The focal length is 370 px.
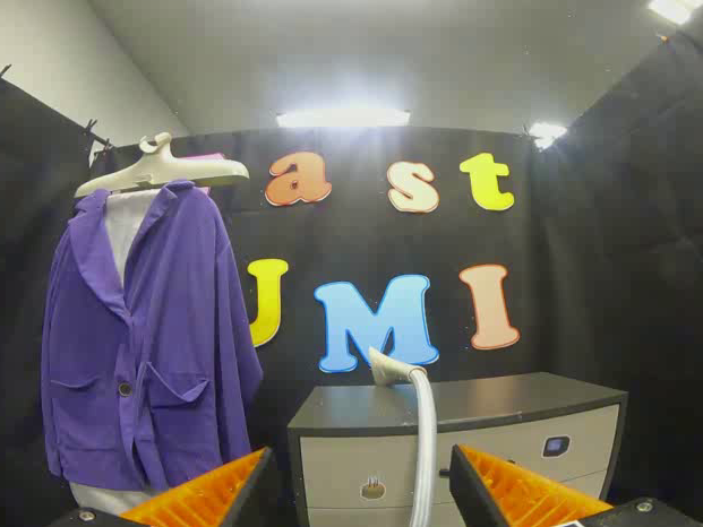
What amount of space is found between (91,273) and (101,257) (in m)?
0.044

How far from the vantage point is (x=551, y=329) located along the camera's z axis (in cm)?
100.9

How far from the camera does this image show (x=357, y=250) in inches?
45.80

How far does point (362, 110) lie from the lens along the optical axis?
3.145 meters

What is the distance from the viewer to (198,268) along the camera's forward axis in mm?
532

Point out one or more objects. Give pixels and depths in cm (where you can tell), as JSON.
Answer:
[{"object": "purple jacket", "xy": [146, 337], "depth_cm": 46.5}, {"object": "pale hanger", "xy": [163, 170]}, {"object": "cabinet", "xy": [457, 405], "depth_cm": 51.4}]

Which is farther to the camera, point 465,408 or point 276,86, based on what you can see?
point 276,86

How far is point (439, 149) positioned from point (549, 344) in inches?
34.78

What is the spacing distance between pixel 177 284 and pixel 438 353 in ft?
2.563

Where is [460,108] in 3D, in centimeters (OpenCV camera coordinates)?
(97.3, -166.2, 303.9)

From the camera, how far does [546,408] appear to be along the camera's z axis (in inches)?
17.39

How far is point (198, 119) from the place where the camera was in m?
3.141

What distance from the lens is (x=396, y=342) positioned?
1.049 meters

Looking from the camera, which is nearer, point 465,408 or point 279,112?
point 465,408

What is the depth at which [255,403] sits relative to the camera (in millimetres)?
978

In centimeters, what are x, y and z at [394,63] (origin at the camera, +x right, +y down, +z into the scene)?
(31.8, -181.3, 251.2)

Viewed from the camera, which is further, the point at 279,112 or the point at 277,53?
the point at 279,112

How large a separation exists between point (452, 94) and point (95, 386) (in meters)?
3.318
